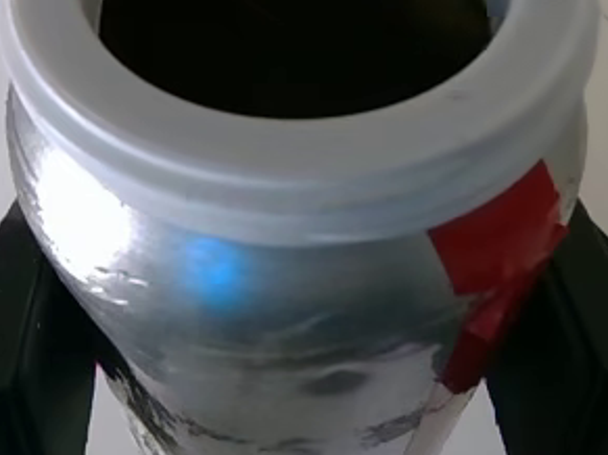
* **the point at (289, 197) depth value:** 2.4 in
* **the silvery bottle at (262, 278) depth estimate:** 2.6 in
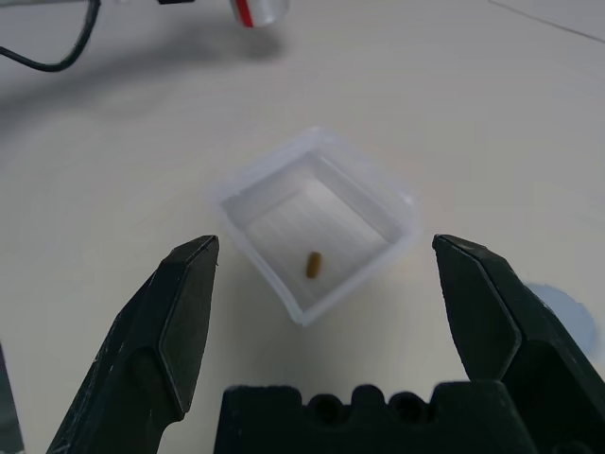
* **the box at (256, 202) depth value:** 12.2 in
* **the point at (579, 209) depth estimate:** 11.3 in
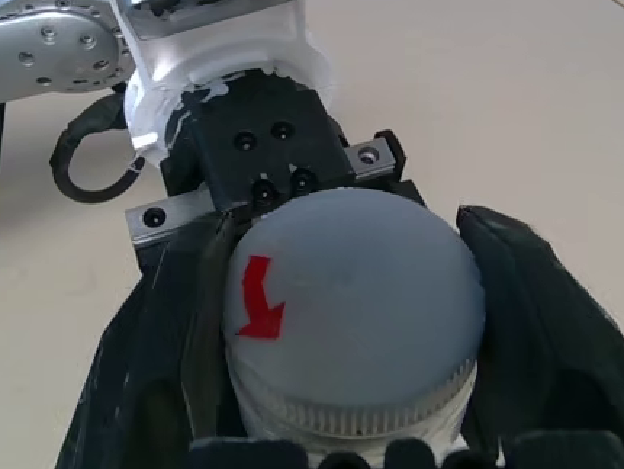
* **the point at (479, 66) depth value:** 21.3 in
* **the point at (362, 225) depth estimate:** 4.5 in
